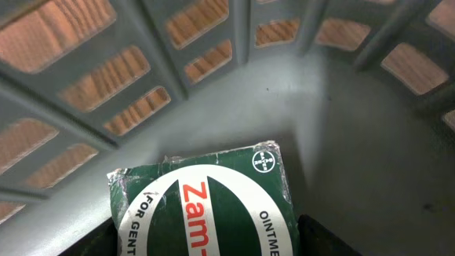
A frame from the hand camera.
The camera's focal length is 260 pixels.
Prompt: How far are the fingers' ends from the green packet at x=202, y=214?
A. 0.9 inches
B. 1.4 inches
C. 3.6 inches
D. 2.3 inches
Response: A

